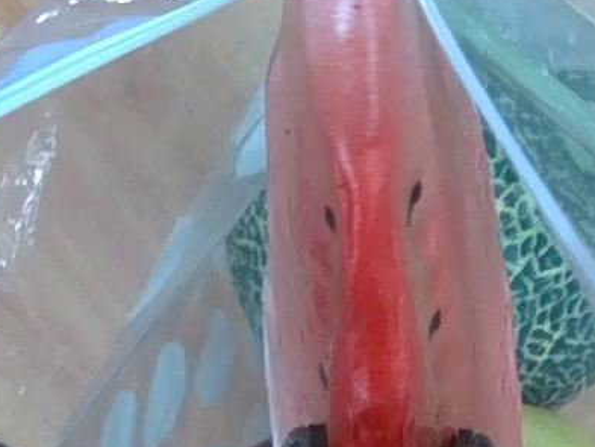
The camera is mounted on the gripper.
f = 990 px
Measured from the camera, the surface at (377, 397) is four inches away.
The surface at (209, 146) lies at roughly fifteen inches from the camera.
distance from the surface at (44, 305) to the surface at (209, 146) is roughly four inches
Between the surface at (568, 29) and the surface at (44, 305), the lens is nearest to the surface at (568, 29).
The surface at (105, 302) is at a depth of sixteen inches.
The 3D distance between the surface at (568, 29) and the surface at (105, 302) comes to eight inches.
